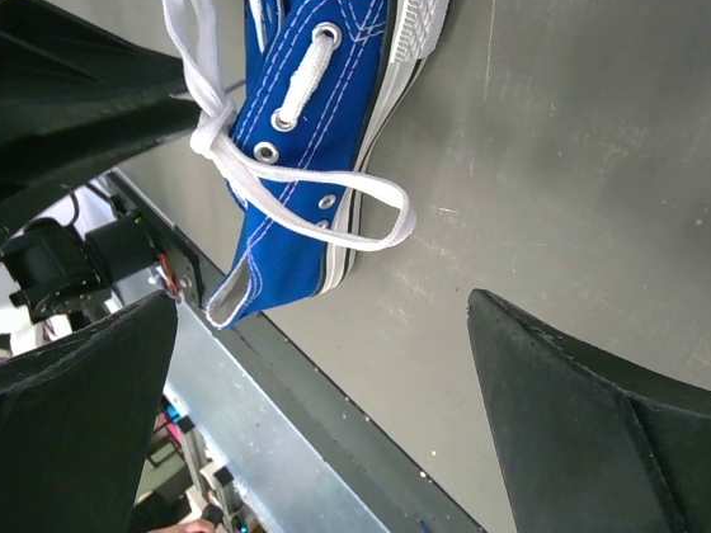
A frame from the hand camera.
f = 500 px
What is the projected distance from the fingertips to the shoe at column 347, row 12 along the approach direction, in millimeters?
72 mm.

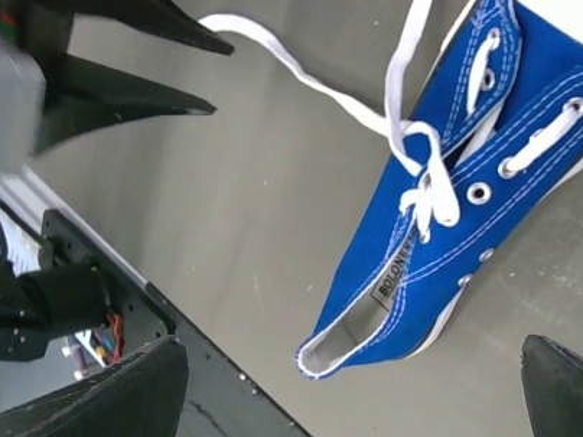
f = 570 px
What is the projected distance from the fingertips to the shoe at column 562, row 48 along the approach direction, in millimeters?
130 mm.

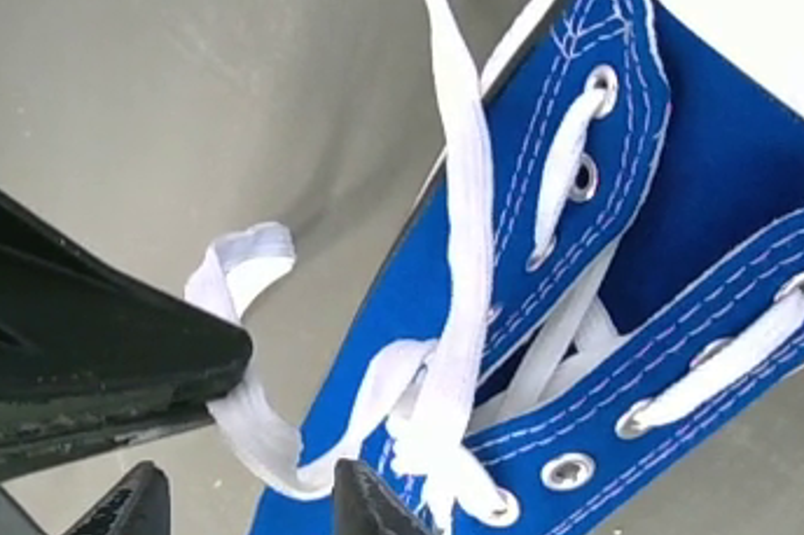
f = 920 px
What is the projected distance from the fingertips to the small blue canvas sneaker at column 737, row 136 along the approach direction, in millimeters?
46 mm.

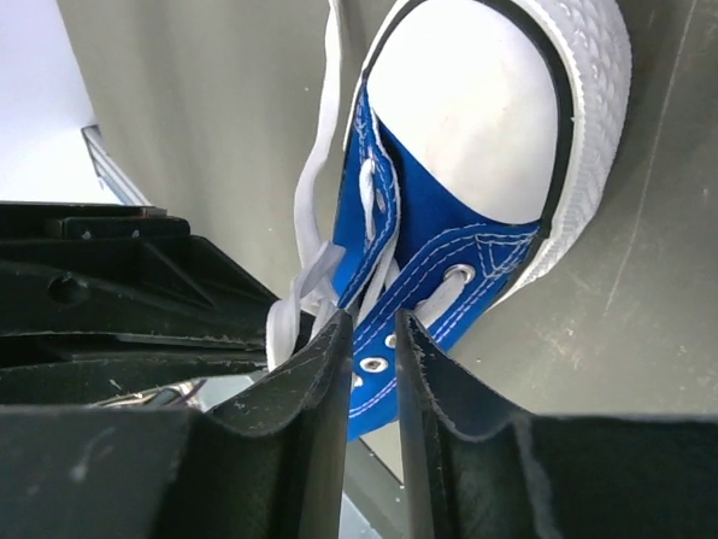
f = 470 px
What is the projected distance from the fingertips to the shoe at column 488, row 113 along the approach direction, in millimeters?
19 mm.

